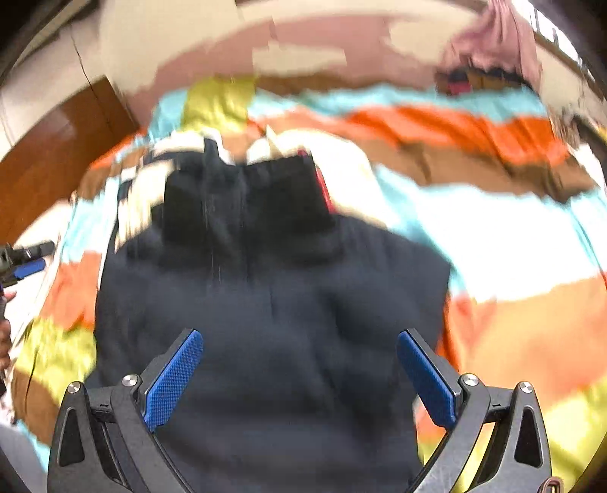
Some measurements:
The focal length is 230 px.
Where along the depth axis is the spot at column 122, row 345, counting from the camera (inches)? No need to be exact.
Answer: 9 in
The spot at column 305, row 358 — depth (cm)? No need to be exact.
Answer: 21 cm
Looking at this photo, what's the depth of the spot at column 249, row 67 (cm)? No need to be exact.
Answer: 70 cm
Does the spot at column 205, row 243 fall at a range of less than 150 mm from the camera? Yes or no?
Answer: no
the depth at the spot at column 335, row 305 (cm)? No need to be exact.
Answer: 23 cm
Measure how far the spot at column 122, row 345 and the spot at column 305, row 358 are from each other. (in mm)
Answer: 253 mm
